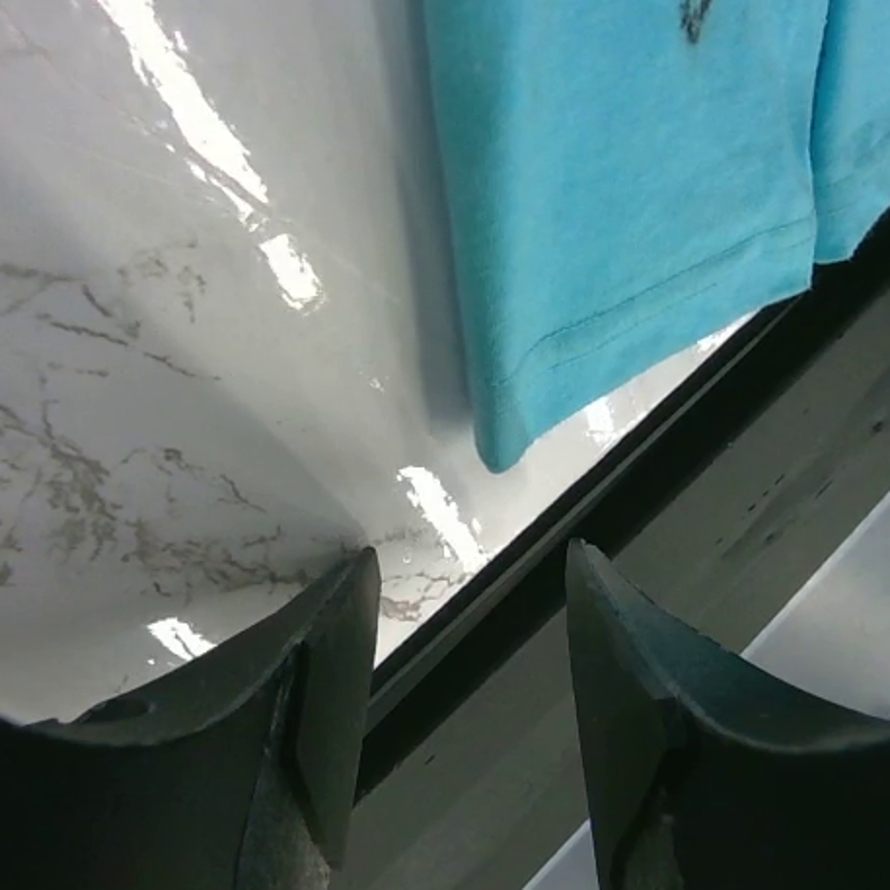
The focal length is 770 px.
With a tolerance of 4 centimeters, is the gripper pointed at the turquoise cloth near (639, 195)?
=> no
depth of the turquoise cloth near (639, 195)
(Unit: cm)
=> 14.4
